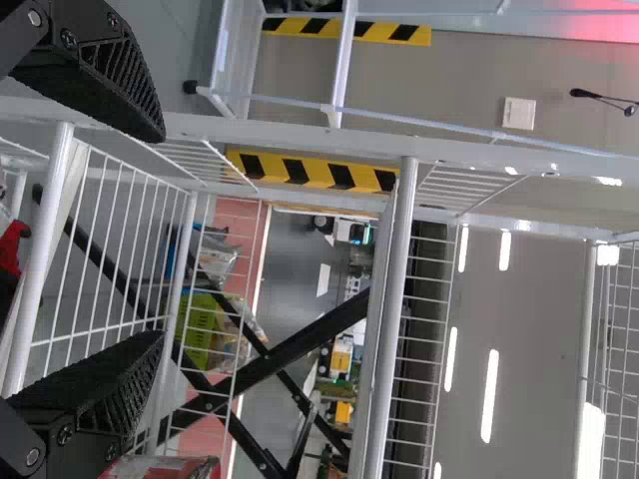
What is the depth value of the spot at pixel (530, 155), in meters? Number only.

0.268

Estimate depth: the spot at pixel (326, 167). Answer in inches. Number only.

62.9

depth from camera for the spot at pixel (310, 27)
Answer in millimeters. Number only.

1674

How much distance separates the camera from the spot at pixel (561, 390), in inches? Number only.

19.4

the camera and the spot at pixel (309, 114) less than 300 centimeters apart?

yes

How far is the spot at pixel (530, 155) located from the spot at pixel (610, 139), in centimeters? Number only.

157.7

